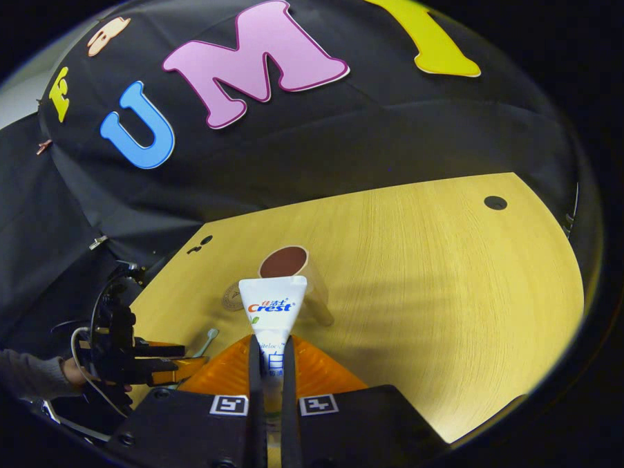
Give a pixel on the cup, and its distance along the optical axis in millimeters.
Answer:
[287, 265], 299 millimeters

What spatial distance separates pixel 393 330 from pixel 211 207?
0.700 metres

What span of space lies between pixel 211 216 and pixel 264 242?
14.56 inches

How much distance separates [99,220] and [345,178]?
105.3 cm

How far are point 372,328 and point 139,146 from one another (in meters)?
0.788

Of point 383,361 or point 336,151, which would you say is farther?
point 336,151

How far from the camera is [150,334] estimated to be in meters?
0.366

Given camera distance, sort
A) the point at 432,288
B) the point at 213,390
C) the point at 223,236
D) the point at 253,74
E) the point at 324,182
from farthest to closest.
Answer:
the point at 223,236 > the point at 324,182 > the point at 253,74 > the point at 432,288 > the point at 213,390

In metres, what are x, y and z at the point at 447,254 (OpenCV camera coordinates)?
(0.215, 0.033, 0.300)

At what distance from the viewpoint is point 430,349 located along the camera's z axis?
0.194 metres

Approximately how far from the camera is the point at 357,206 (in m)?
0.516

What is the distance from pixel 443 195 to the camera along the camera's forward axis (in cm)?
42.2

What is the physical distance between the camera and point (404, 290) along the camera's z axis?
282 millimetres

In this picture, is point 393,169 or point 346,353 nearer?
point 346,353

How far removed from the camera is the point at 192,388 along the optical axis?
66 millimetres

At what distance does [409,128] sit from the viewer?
15.70 inches

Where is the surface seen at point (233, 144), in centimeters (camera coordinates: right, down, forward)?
(-18.5, -25.9, 49.0)

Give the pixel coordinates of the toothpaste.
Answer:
[271,315]

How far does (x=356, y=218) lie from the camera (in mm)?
478
